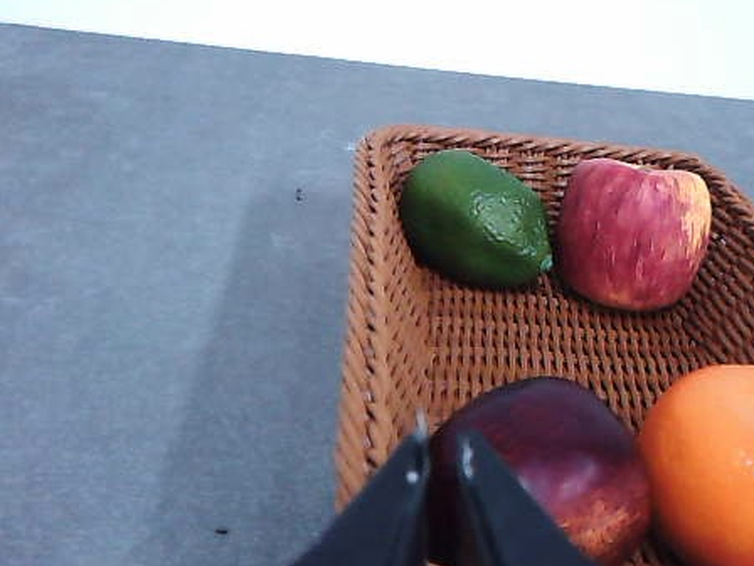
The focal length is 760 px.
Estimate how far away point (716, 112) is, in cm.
71.2
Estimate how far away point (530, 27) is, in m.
0.702
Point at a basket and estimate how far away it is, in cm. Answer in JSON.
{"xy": [435, 341], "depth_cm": 33.7}
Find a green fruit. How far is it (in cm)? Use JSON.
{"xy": [475, 226], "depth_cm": 35.0}
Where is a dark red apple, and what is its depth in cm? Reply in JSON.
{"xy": [633, 226], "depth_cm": 33.7}
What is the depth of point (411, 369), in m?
0.288
